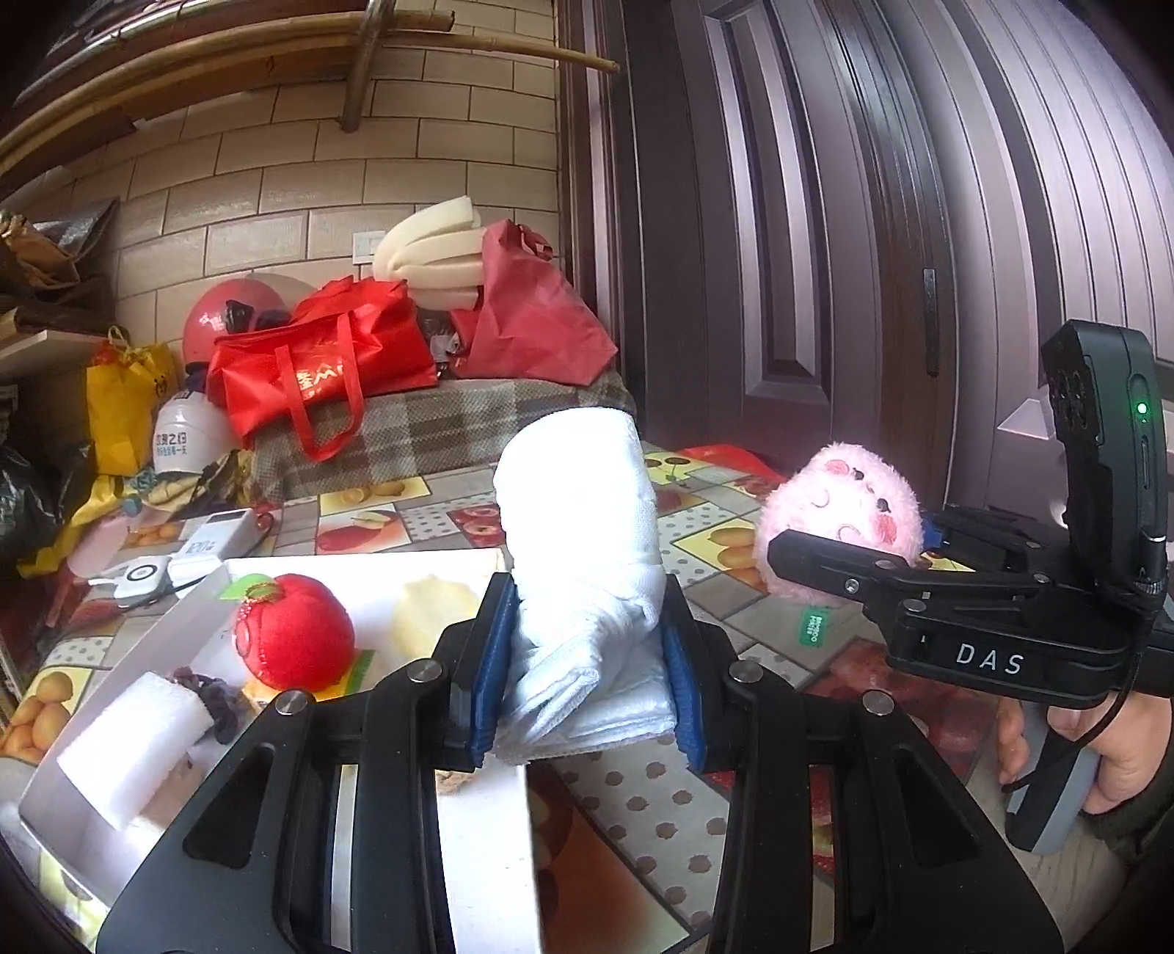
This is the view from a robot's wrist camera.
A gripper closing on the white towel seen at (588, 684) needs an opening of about 34 mm.
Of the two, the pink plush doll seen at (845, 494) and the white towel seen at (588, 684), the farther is the pink plush doll.
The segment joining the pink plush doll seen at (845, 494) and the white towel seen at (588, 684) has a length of 126 mm.
